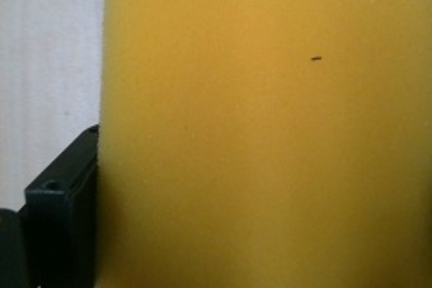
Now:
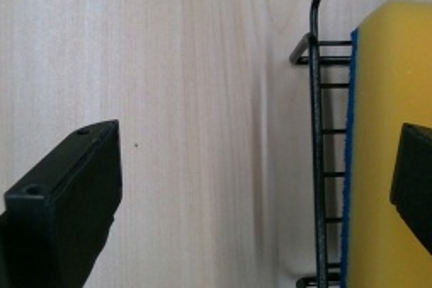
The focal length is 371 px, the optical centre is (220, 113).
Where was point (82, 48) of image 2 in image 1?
[2, 75]
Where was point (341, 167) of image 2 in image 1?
hidden
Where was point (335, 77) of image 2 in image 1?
hidden
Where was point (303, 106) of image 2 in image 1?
hidden
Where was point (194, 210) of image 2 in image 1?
hidden
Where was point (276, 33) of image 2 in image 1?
hidden
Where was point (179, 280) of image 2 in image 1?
out of view
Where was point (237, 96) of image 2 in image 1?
hidden
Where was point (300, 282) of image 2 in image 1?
out of view
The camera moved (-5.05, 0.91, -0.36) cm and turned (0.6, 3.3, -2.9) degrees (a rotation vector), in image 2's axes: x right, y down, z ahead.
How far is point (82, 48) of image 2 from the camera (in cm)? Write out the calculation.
Same point in image 1: (2, 75)
Lens distortion: small
Without the rotation = (2, 75) rotated by (-0.6, -3.3, 2.9) degrees = (-25, 66)
Disparity in x = -25 − 82 = -107 px
Pixels from centre = -25 − 220 = -245 px
Depth = (focal length × move right − pixels from centre × move ahead) / disparity = (371 × (-5.05) − (-245) × (-0.36)) / (-107) = (-1873.55 − 88.2) / (-107) = -1961.75 / (-107) = 18.3 cm
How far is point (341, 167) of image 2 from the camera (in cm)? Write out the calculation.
Same point in image 1: hidden, so can't triangulate
Estimated depth ≈ 18.1 cm
